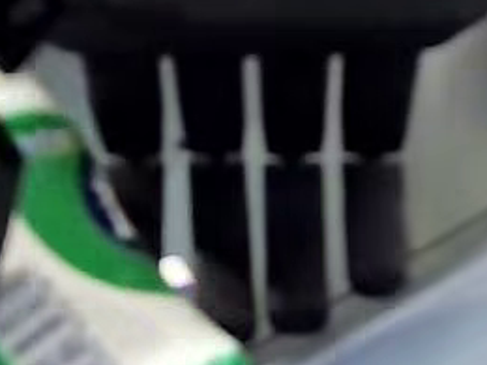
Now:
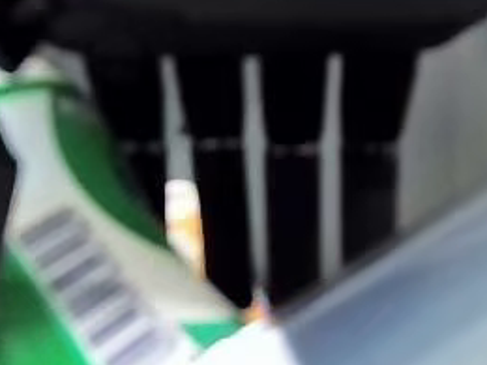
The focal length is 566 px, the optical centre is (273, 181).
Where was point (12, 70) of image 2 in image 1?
on the gripper
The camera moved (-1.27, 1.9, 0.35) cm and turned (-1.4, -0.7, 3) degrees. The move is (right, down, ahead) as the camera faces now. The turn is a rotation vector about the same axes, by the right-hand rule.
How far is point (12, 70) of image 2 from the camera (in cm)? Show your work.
Match in image 1: it moves with the camera, so can't triangulate
Depth ≈ 7.8 cm
